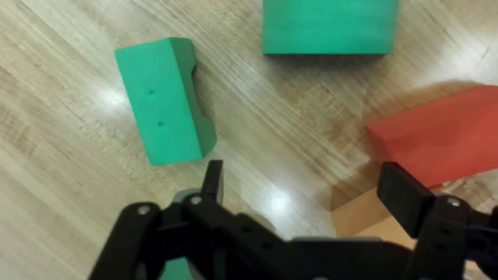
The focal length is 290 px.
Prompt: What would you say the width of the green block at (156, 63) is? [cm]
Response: Best guess: 4.0 cm.

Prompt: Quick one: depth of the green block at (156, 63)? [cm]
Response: The green block at (156, 63) sits about 16.8 cm away.

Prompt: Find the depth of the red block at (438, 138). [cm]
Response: Close to 15.7 cm.

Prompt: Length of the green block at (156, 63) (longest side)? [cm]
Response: Best guess, 7.4 cm.

